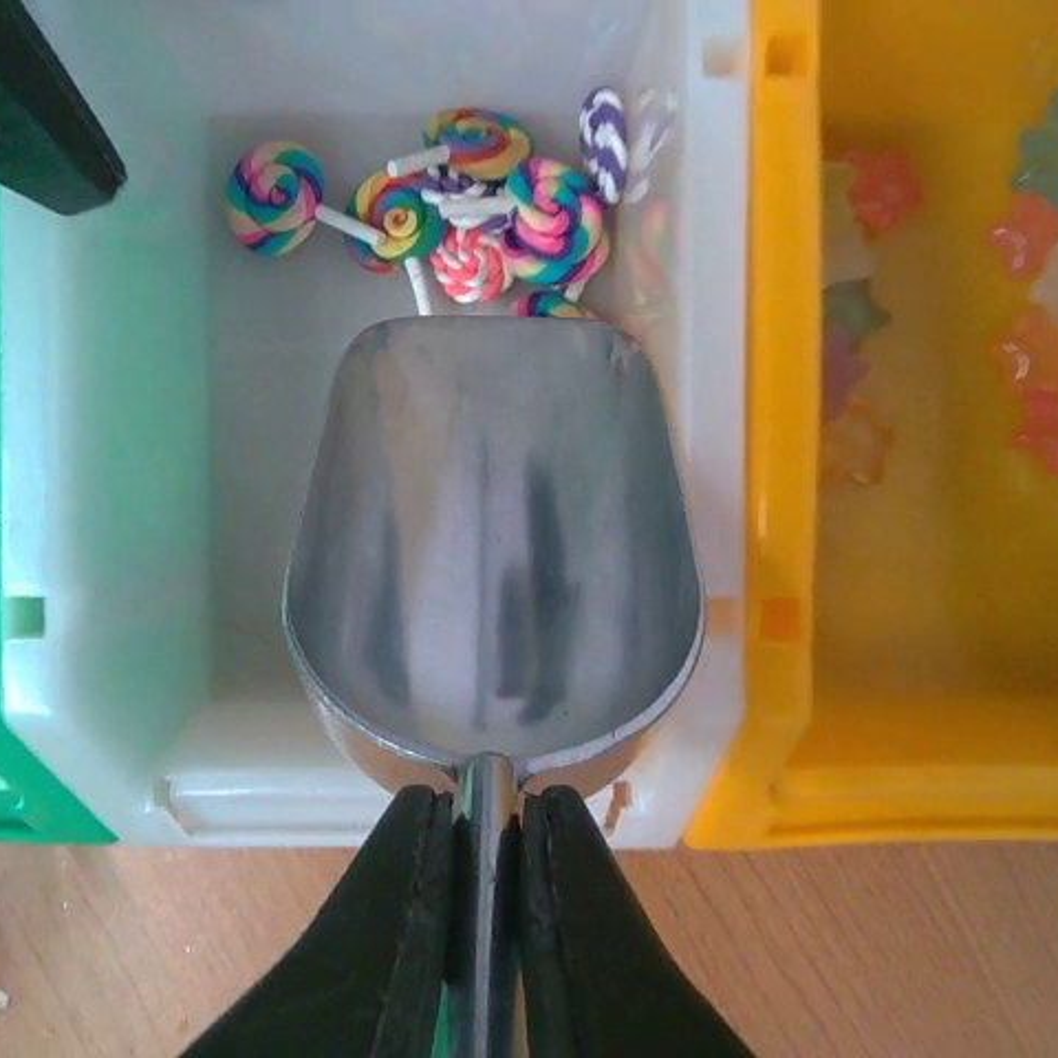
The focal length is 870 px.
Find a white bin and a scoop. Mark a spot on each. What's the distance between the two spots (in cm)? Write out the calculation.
White bin: pixel (170, 353), depth ≈ 18.5 cm
Scoop: pixel (494, 605), depth ≈ 12.1 cm
Difference across the image ≈ 8.4 cm
Depth difference = 18.5 - 12.1 = 6.4 cm
Total distance = sqrt(difference across the image^2 + depth difference^2) = sqrt(8.4^2 + 6.4^2) = 10.6 cm
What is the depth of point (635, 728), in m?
0.104
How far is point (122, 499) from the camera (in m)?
0.160
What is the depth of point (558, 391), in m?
0.146
